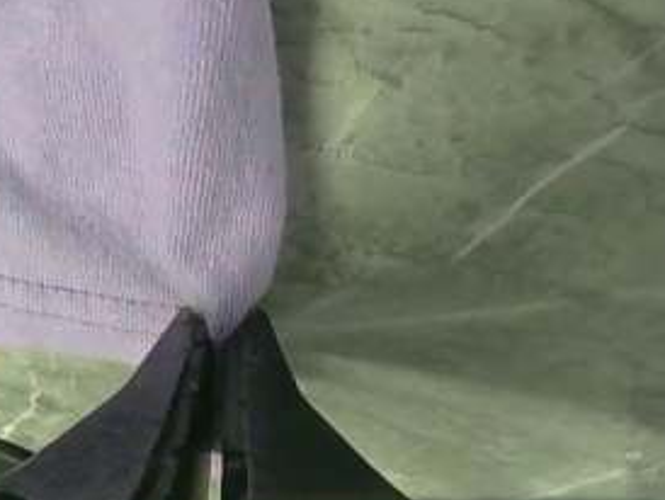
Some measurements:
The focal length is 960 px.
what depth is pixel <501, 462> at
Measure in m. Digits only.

0.161

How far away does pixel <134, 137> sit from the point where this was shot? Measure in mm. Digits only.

120

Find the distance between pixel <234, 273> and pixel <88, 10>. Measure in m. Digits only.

0.041

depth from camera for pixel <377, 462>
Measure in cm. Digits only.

17.4

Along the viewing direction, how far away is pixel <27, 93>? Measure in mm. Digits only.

121

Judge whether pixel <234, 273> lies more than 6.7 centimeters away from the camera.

yes

